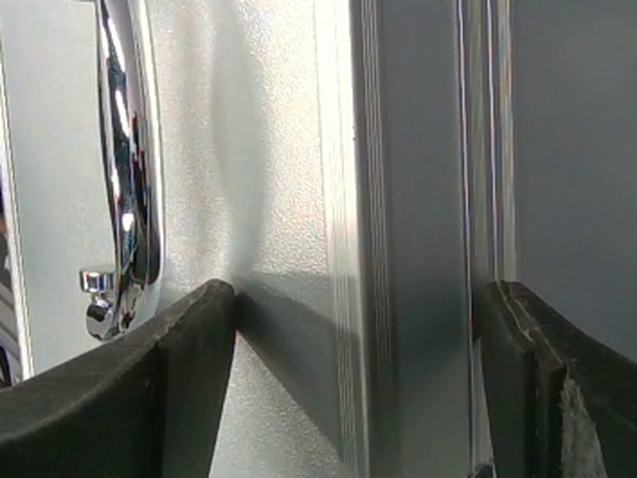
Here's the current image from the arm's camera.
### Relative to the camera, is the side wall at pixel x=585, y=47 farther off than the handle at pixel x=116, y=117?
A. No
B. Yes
B

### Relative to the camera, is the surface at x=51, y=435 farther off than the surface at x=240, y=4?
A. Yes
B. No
B

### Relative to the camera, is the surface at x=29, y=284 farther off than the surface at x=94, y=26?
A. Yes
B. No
A

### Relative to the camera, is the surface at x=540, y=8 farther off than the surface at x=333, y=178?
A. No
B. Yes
B

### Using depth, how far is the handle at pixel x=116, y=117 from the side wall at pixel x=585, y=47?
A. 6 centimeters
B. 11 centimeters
B

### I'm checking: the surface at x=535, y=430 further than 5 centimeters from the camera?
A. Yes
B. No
A

